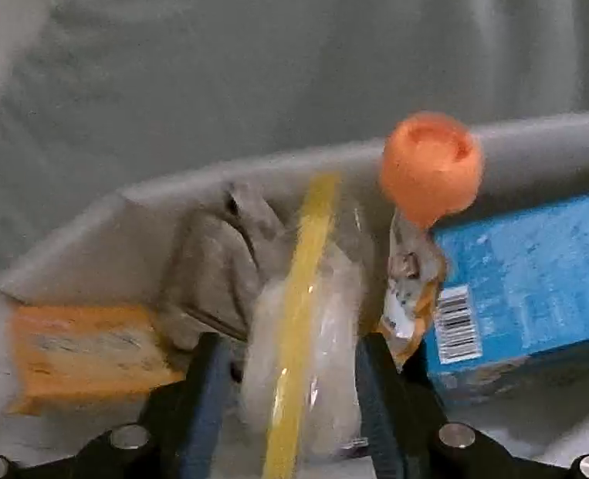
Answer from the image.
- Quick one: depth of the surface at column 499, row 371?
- Roughly 12.7 cm from the viewpoint.
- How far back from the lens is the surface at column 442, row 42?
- Around 22.4 cm.
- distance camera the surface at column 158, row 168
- Close to 26.6 cm.
